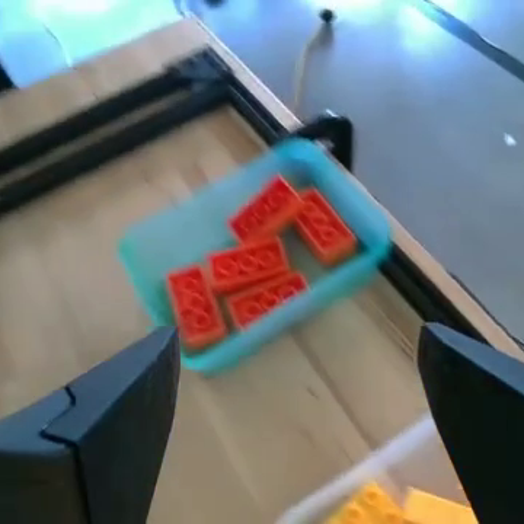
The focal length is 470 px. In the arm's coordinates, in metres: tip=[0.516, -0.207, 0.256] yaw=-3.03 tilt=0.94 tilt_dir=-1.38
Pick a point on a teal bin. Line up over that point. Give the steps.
Teal bin: pixel (168, 242)
Spot straight below the gripper: (316, 492)
Error right in the picture ≈ -0.112 m
Error up in the picture ≈ 0.187 m
Picture right, in the arm's axes = (cos(yaw), sin(yaw)) = (cos(-3.03), sin(-3.03)) = (-0.994, -0.111)
Picture up, in the arm's axes = (-sin(yaw), cos(yaw)) = (0.111, -0.994)
Move = error right * picture right + error up * picture up = -0.112 * (-0.994, -0.111) + 0.187 * (0.111, -0.994) = (0.132, -0.173) m
Target = tip + move = (0.516, -0.207) + (0.132, -0.173) = (0.648, -0.380) m
Length of the move = sqrt(0.132^2 + (-0.173)^2) = 0.218 m
Lined up to begin with (within 0.02 m)? 0.218 >= 0.02, so no
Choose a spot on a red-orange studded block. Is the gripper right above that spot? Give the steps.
Red-orange studded block: pixel (248, 304)
Spot straight below the gripper: (316, 492)
Error right in the picture ≈ -0.046 m
Error up in the picture ≈ 0.132 m
Picture right, in the arm's axes = (cos(yaw), sin(yaw)) = (cos(-3.03), sin(-3.03)) = (-0.994, -0.111)
Picture up, in the arm's axes = (-sin(yaw), cos(yaw)) = (0.111, -0.994)
Move = error right * picture right + error up * picture up = -0.046 * (-0.994, -0.111) + 0.132 * (0.111, -0.994) = (0.060, -0.126) m
Target = tip + move = (0.516, -0.207) + (0.060, -0.126) = (0.576, -0.333) m
Length of the move = sqrt(0.060^2 + (-0.126)^2) = 0.140 m
Lined up (within 0.02 m)? 0.140 >= 0.02, so no
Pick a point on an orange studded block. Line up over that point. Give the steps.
Orange studded block: pixel (323, 230)
Spot straight below the gripper: (316, 492)
Error right in the picture ≈ 0.018 m
Error up in the picture ≈ 0.196 m
Picture right, in the arm's axes = (cos(yaw), sin(yaw)) = (cos(-3.03), sin(-3.03)) = (-0.994, -0.111)
Picture up, in the arm's axes = (-sin(yaw), cos(yaw)) = (0.111, -0.994)
Move = error right * picture right + error up * picture up = 0.018 * (-0.994, -0.111) + 0.196 * (0.111, -0.994) = (0.004, -0.197) m
Target = tip + move = (0.516, -0.207) + (0.004, -0.197) = (0.520, -0.404) m
Length of the move = sqrt(0.004^2 + (-0.197)^2) = 0.197 m
Lined up to begin with (within 0.02 m)? 0.197 >= 0.02, so no
